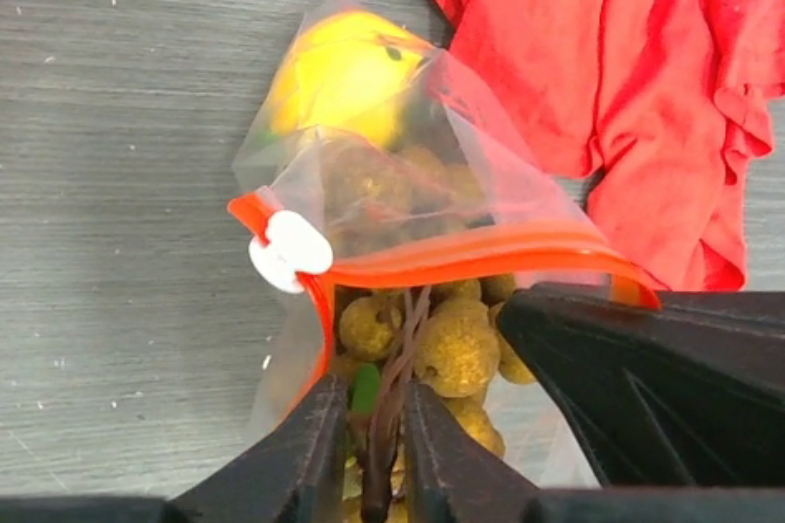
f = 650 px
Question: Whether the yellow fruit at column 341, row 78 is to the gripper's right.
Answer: no

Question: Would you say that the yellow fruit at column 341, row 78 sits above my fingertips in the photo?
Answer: yes

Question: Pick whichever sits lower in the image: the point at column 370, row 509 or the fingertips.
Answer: the point at column 370, row 509

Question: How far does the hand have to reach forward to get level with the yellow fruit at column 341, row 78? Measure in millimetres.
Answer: 177 millimeters

